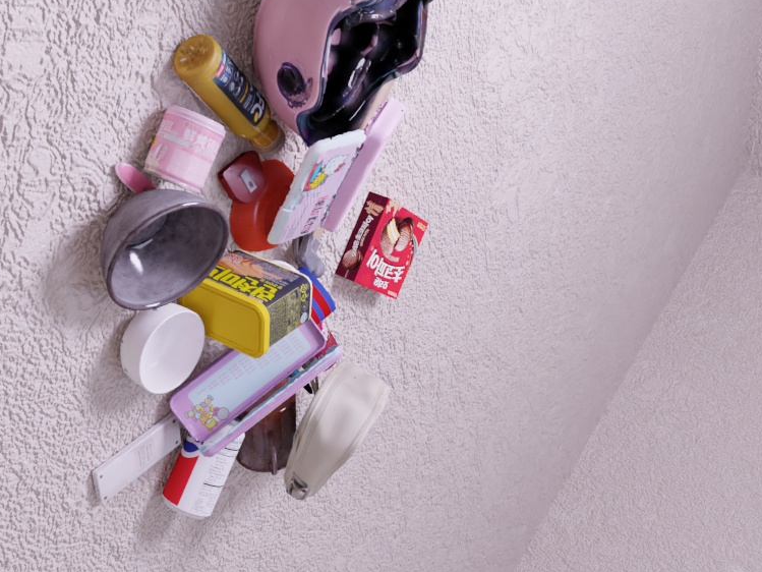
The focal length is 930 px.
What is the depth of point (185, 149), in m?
0.949
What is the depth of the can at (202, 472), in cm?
122.2
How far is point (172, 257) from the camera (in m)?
0.945
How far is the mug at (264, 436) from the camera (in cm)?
127.6
